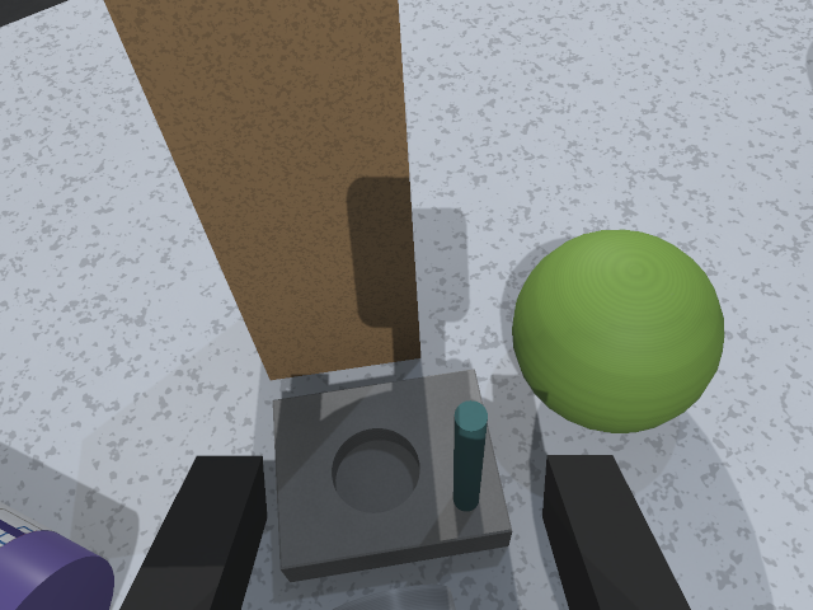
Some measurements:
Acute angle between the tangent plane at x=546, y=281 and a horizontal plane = 50 degrees
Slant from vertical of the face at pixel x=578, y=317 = 54 degrees
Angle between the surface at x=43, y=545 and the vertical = 36 degrees
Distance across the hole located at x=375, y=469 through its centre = 2.4 cm
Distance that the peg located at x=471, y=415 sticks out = 5.1 cm
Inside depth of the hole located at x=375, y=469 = 0.8 cm
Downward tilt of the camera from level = 56 degrees
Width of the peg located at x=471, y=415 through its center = 0.7 cm
